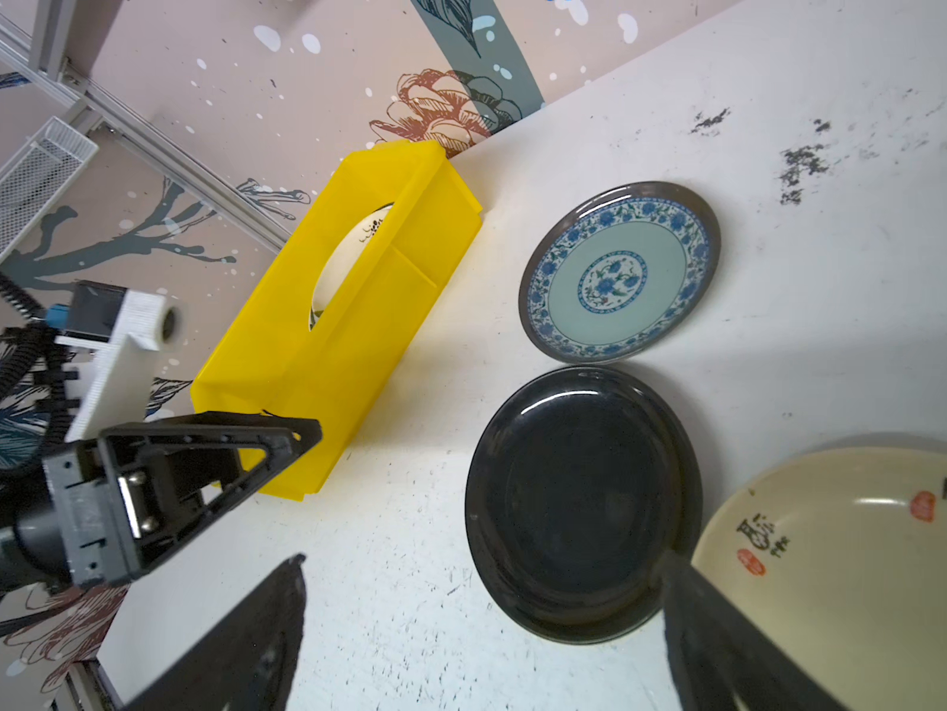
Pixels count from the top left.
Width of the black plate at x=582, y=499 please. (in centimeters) The black plate at x=582, y=499: about 14.4 cm.
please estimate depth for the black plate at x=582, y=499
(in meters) Looks like 0.247 m.
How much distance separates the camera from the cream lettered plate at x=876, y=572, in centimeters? Maybe 16.6 cm.
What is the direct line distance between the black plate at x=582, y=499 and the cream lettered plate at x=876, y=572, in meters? Somewhere around 0.131 m.
